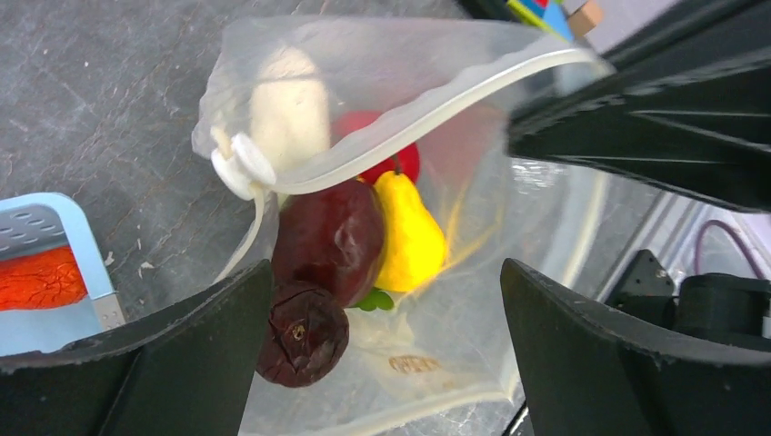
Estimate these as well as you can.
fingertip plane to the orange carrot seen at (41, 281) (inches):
1.8
